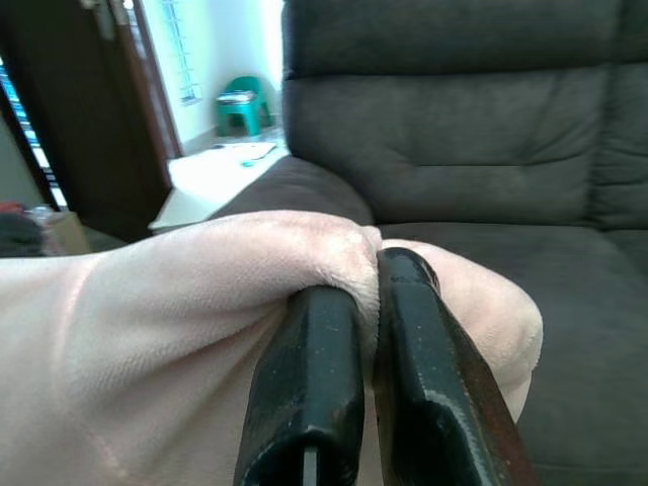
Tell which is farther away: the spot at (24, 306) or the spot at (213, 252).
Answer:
The spot at (24, 306)
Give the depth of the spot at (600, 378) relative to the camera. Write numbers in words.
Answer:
Five hundred eight millimetres
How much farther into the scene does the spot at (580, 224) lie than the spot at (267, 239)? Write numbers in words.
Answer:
Seven hundred eighty-one millimetres
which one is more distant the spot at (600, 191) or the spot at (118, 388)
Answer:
The spot at (600, 191)
